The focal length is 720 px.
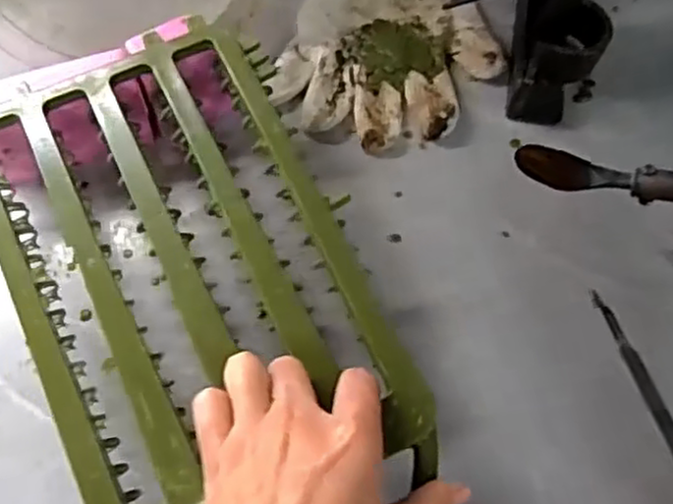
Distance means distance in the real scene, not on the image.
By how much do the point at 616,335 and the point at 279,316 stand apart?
0.705ft

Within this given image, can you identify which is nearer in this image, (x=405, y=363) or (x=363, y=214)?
(x=405, y=363)

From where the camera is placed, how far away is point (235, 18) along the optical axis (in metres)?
0.507

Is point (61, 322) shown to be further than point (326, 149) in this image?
No

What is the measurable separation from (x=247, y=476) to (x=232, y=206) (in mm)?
161

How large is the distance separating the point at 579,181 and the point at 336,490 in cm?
20.0

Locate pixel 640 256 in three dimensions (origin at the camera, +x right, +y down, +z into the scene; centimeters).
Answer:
(19.4, 0.3, 48.4)

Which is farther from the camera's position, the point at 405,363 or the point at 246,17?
the point at 246,17

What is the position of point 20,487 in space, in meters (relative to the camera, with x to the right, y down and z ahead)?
(-0.180, 0.134, 0.399)

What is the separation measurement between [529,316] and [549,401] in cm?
5.3

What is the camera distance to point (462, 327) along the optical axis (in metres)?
0.456

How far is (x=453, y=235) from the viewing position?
0.481m

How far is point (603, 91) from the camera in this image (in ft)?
1.778

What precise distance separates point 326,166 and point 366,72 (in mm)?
80

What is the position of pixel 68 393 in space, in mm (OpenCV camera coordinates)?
(-138, 73, 362)

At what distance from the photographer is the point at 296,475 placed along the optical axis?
0.293 metres

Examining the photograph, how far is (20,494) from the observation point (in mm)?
397

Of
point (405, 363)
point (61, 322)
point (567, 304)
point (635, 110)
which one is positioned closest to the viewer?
point (405, 363)

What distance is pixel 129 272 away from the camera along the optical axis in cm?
46.5

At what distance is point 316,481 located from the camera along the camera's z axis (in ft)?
0.953

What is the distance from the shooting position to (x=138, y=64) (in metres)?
0.435

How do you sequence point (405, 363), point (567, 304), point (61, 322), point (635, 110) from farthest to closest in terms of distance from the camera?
point (635, 110) > point (567, 304) > point (61, 322) > point (405, 363)

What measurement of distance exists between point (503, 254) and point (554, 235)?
0.129ft
